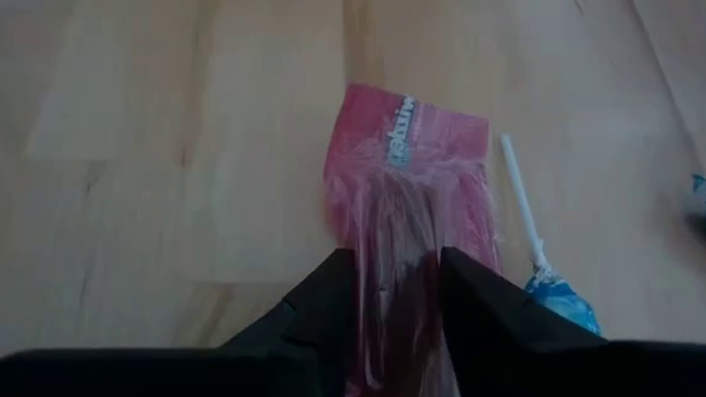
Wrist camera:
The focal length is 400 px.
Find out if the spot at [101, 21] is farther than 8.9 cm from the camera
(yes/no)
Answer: yes
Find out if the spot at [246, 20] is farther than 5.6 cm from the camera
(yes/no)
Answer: yes
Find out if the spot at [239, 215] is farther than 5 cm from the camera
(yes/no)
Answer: yes
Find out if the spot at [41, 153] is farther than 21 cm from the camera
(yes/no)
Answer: no
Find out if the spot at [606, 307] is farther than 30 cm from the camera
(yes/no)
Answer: no
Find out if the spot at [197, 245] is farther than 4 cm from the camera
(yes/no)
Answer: yes
